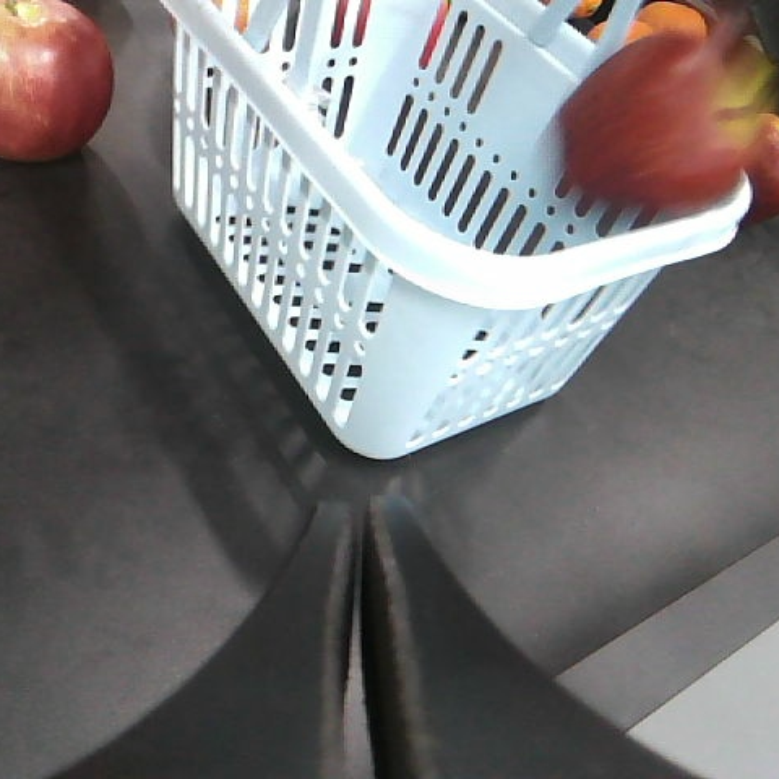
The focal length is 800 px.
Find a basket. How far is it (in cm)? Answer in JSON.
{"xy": [370, 187], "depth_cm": 27.6}
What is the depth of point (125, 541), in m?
0.329
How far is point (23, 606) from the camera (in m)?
0.302
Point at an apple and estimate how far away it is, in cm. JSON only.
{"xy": [20, 65], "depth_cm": 41.9}
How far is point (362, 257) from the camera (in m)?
0.333
